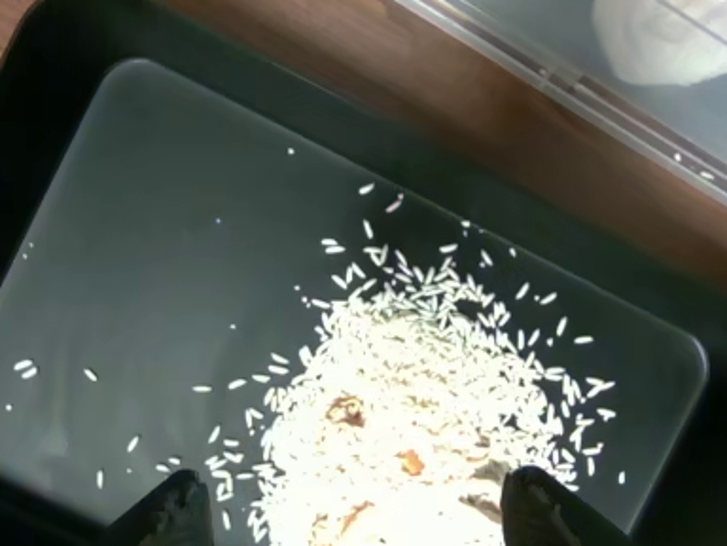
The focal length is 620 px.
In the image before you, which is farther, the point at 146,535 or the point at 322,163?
the point at 322,163

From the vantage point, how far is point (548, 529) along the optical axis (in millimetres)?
72

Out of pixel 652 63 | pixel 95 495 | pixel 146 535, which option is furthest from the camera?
pixel 95 495

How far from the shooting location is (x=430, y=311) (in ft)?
0.730

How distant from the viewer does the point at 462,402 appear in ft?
0.726

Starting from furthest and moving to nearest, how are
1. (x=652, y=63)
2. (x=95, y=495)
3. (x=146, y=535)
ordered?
(x=95, y=495), (x=652, y=63), (x=146, y=535)

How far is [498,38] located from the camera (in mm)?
219

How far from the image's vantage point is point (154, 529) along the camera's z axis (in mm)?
77

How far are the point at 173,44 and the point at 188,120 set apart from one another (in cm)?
2.6

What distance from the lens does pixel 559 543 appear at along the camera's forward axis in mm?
69

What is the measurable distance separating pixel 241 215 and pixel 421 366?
8.4cm

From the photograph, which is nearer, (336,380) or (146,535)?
(146,535)

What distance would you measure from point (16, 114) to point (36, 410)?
0.102m

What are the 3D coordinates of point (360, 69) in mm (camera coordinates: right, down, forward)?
(-1, -74, 224)

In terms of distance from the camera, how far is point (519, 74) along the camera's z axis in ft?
0.728

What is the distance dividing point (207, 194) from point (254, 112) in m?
0.033

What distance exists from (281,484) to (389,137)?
12.6 centimetres

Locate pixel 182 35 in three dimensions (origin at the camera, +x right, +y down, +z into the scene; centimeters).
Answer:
(-5.7, -7.5, 19.4)

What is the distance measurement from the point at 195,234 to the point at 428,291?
0.280 ft

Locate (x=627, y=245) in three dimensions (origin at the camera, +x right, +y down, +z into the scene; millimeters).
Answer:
(82, -8, 191)

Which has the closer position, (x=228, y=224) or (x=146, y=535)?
(x=146, y=535)

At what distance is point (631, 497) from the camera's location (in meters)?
0.229

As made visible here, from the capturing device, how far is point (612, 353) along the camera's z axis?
0.227 metres
